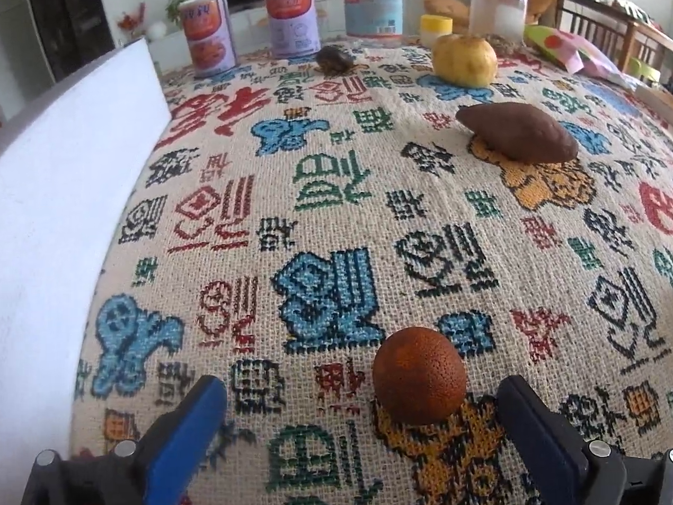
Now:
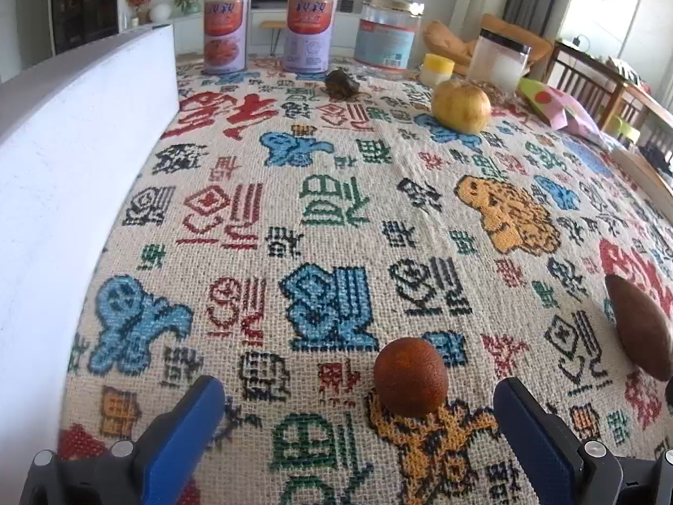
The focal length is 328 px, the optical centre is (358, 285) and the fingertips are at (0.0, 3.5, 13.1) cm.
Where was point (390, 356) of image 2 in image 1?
[388, 355]
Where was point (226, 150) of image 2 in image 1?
[216, 148]
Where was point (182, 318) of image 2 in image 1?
[174, 331]
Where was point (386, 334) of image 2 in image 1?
[394, 323]
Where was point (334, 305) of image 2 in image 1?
[332, 296]
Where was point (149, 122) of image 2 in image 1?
[137, 136]
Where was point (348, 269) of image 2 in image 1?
[348, 252]
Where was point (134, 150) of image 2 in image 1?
[124, 167]
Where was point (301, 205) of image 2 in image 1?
[294, 190]
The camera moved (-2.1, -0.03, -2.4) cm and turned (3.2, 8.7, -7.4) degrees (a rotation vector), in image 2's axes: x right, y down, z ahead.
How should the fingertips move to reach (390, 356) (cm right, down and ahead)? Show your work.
Same point in image 1: (388, 355)
Lens distortion: small
With the camera's turn undone = (388, 355) rotated by (-3.2, -8.7, 7.4) degrees = (328, 374)
Disparity in x = 328 - 390 = -62 px
Pixels from centre = 328 - 358 = -30 px
Depth = (focal length * move right - pixels from centre * move ahead) / disparity = (328 * (-2.1) - (-30) * (-2.4)) / (-62) = (-688.8 - 72) / (-62) = -760.8 / (-62) = 12.3 cm
Right of the camera = (x - centre x) * depth / focal length = (390 - 358) * 12.3 / 328 = 1.2 cm
Down from the camera = (y - centre y) * depth / focal length = (356 - 285) * 12.3 / 328 = 2.7 cm
From the fingertips = (right, down, depth) - fingertips = (1.2, 2.7, 12.3) - (0.0, 3.5, 13.1) = (1.2, -0.8, -0.8) cm
Between the fingers? yes
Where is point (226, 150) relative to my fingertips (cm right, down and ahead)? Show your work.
Same point in image 1: (216, 148)
Lens distortion: significant, but it mostly cancels in the depth
With the camera's turn undone = (216, 148) rotated by (-3.2, -8.7, 7.4) degrees = (176, 138)
Disparity in x = 176 - 226 = -50 px
Pixels from centre = 176 - 358 = -182 px
Depth = (focal length * move right - pixels from centre * move ahead) / disparity = (328 * (-2.1) - (-182) * (-2.4)) / (-50) = (-688.8 - 436.8) / (-50) = -1125.6 / (-50) = 22.5 cm
Right of the camera ≈ -10.3 cm
Down from the camera ≈ -10.6 cm
From the fingertips = (right, down, depth) - fingertips = (-10.3, -10.6, 22.5) - (0.0, 3.5, 13.1) = (-10.3, -14.1, 9.4) cm
Between the fingers? no
